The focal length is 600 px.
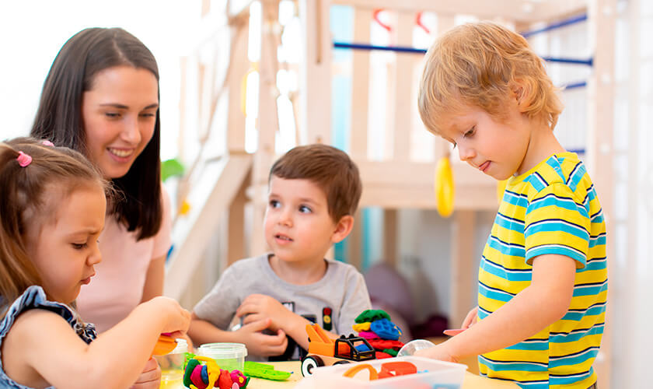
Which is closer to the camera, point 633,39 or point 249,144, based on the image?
point 633,39

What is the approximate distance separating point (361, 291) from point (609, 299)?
1.25m

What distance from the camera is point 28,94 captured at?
9.21 ft

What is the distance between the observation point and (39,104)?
115 centimetres

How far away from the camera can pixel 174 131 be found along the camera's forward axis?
360 centimetres

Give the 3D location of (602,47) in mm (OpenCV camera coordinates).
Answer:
(910, -485, 1980)

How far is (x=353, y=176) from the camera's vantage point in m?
1.29

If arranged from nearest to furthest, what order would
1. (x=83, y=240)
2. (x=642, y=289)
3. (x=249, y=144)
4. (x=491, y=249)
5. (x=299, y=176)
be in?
(x=83, y=240) → (x=491, y=249) → (x=299, y=176) → (x=642, y=289) → (x=249, y=144)

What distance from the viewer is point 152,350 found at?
696mm

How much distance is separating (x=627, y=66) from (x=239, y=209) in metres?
1.61

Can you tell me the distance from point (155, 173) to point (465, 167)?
4.43ft

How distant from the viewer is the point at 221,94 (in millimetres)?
2459

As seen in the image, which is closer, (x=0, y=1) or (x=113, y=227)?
(x=113, y=227)

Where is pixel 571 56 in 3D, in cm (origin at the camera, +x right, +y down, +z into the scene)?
(98, -55, 240)

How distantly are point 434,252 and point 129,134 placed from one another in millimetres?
2315

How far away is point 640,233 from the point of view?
2.08m

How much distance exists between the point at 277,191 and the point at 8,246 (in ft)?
2.05

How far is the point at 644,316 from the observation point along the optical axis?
6.71 feet

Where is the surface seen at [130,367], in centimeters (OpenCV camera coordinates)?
(-21, 18, 64)

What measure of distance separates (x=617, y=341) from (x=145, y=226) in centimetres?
172

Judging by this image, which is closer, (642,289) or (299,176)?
(299,176)

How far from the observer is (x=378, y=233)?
142 inches

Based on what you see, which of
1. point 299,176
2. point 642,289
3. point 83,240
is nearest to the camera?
point 83,240
